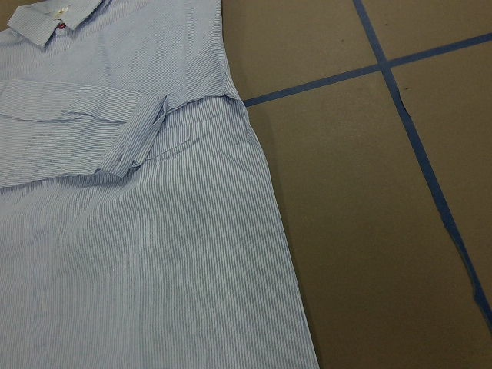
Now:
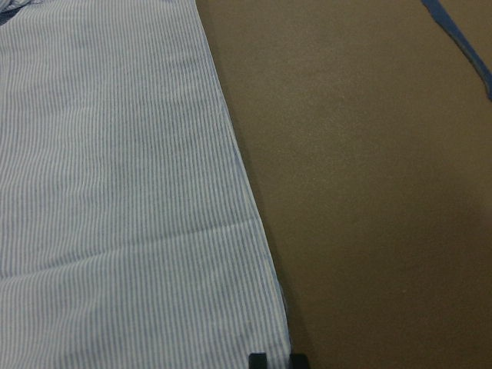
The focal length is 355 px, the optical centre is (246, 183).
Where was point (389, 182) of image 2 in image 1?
[403, 353]
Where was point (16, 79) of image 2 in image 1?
[145, 232]
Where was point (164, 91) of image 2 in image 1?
[251, 258]
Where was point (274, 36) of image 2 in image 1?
[328, 219]
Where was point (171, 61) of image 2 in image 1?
[255, 231]
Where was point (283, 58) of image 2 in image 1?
[334, 240]
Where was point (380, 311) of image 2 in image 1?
out of view
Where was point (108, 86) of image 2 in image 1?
[212, 247]
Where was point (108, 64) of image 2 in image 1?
[210, 227]
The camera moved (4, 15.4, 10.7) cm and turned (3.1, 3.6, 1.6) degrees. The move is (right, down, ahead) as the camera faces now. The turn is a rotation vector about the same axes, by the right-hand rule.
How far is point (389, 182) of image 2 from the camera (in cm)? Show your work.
Match in image 1: (403, 353)
Lens distortion: small
With the camera's turn undone = (403, 353) rotated by (-3.1, -3.6, -1.6) degrees = (386, 368)
Shift in y = 368 - 182 = 186 px
Pixels from centre = 368 - 183 = 185 px
Depth = (focal length * move down - pixels from centre * move ahead) / shift = (355 * 15.4 - 185 * 10.7) / 186 = (5467 - 1979.5) / 186 = 3487.5 / 186 = 18.8 cm
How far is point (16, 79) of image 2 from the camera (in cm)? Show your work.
Match in image 1: (145, 232)
Lens distortion: small
With the camera's turn undone = (145, 232) rotated by (-3.1, -3.6, -1.6) degrees = (121, 256)
Shift in y = 256 - 79 = 177 px
Pixels from centre = 256 - 183 = 73 px
Depth = (focal length * move down - pixels from centre * move ahead) / shift = (355 * 15.4 - 73 * 10.7) / 177 = (5467 - 781.1) / 177 = 4685.9 / 177 = 26.5 cm
